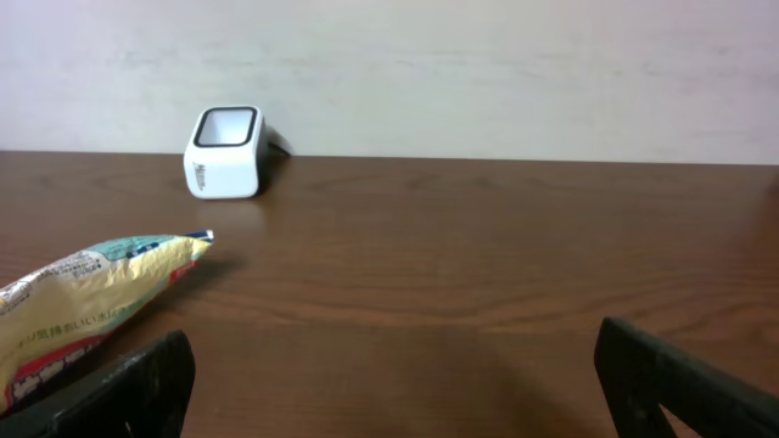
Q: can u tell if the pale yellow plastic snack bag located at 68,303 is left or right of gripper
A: Horizontally, the pale yellow plastic snack bag located at 68,303 is offset from the gripper to the left.
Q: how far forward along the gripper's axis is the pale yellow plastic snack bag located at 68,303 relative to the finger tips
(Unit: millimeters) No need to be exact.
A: The forward offset of the pale yellow plastic snack bag located at 68,303 from the gripper's fingertips along the approach axis is 132 millimeters.
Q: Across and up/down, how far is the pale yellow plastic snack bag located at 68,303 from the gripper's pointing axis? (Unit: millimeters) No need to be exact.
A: Aligning the claw with the pale yellow plastic snack bag located at 68,303 in the gripper's own frame takes 204 millimeters left and 83 millimeters down.
